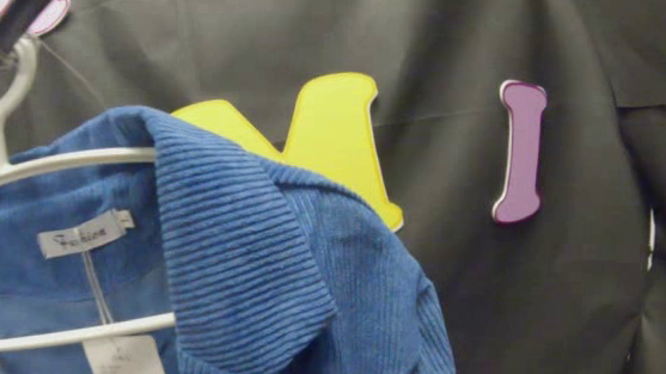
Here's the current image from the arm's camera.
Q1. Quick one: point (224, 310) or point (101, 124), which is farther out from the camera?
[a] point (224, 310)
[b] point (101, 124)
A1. b

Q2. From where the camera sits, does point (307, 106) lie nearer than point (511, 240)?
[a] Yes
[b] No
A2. a

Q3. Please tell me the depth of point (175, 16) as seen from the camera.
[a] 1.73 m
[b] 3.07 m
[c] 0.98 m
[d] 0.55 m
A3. d

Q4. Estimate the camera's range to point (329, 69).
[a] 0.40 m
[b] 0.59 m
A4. b

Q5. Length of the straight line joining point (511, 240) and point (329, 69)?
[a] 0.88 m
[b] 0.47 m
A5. b

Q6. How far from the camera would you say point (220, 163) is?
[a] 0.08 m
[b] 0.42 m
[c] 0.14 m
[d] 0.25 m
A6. c

